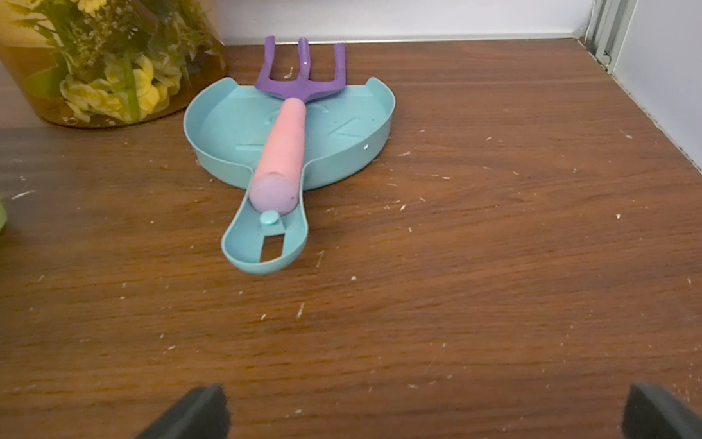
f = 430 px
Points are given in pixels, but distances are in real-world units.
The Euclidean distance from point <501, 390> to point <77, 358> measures 19.3 centimeters.
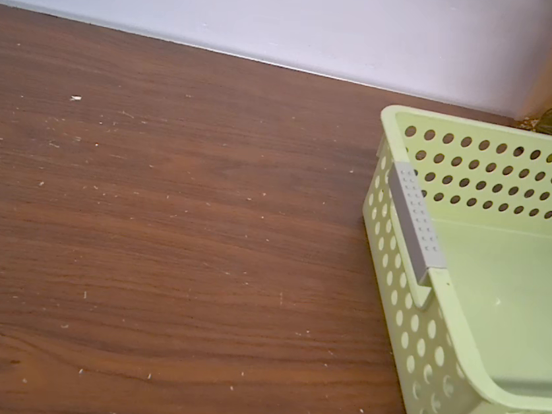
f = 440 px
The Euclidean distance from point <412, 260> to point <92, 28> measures 43.8 centimeters.
